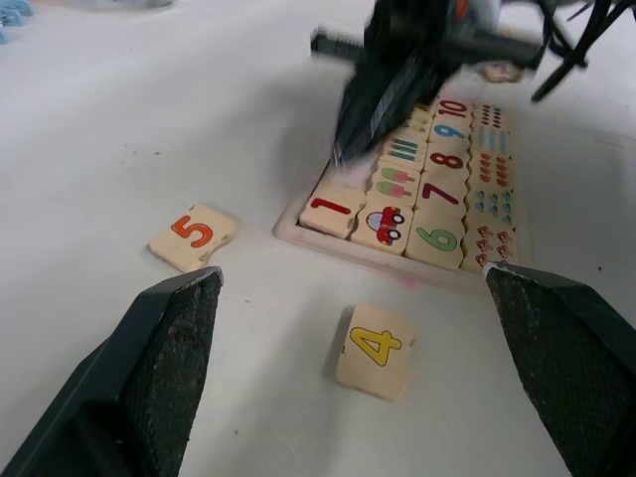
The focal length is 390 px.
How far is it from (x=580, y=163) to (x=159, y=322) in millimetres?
304

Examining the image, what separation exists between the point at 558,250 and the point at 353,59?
153 mm

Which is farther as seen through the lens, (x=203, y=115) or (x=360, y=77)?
(x=203, y=115)

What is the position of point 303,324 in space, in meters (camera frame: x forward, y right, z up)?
(0.164, -0.007, -0.036)

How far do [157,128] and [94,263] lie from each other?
0.365 feet

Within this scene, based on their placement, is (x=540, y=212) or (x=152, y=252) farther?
(x=540, y=212)

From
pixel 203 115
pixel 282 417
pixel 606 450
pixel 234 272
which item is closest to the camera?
pixel 606 450

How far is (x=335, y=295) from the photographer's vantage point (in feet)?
0.58

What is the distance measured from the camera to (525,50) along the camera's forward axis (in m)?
0.17

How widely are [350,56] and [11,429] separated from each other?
0.712ft

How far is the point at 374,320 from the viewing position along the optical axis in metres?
0.17

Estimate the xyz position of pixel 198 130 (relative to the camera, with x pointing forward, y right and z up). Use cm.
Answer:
(25.2, -7.9, 7.0)

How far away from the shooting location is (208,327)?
0.09 metres

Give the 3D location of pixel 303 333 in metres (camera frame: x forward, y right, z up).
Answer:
(0.161, -0.007, -0.039)

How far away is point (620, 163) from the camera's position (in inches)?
10.91

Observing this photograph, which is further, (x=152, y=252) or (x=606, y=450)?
(x=152, y=252)

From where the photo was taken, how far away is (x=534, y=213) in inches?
9.04

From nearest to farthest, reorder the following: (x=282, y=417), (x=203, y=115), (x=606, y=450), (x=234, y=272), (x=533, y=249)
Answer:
(x=606, y=450) < (x=282, y=417) < (x=234, y=272) < (x=533, y=249) < (x=203, y=115)

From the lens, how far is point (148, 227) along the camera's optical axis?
19.2 cm

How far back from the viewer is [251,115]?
270 millimetres

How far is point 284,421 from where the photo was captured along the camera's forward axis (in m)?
0.14

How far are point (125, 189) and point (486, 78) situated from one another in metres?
0.32

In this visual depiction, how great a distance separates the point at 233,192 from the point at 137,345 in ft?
0.53
